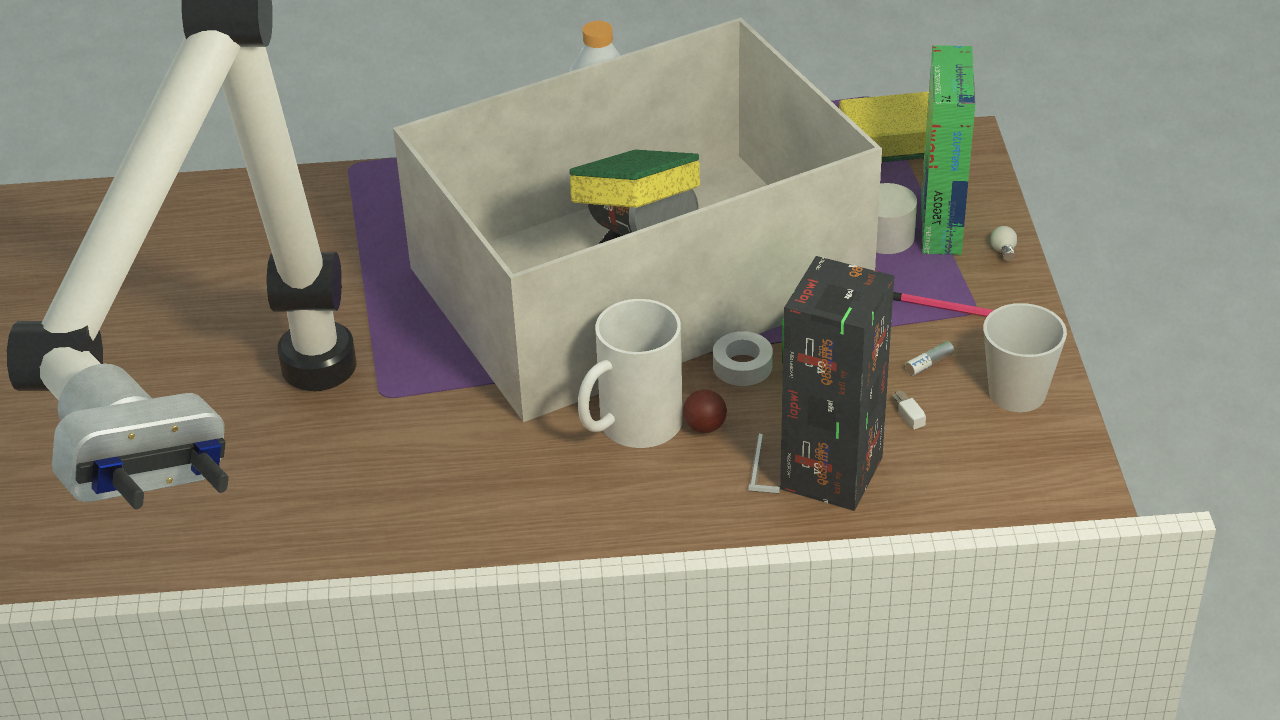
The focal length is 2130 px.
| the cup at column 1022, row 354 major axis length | 0.10 meters |
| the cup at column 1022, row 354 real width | 0.07 meters |
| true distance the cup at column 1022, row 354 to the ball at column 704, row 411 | 0.29 meters |
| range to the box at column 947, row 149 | 2.04 meters |
